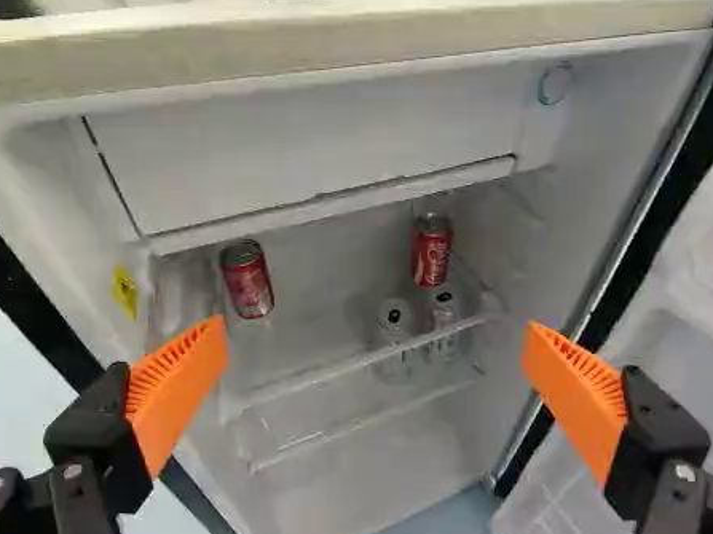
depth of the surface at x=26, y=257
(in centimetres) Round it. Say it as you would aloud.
Eighteen centimetres.
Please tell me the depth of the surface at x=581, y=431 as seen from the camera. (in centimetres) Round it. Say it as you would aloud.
Thirteen centimetres.
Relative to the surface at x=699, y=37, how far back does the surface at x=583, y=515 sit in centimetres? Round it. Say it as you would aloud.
Twenty-one centimetres.
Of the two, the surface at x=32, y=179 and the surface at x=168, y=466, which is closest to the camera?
The surface at x=32, y=179.
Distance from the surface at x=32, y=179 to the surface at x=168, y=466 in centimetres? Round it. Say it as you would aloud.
Twenty-seven centimetres.
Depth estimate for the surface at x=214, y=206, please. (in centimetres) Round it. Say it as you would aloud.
Twenty-eight centimetres.
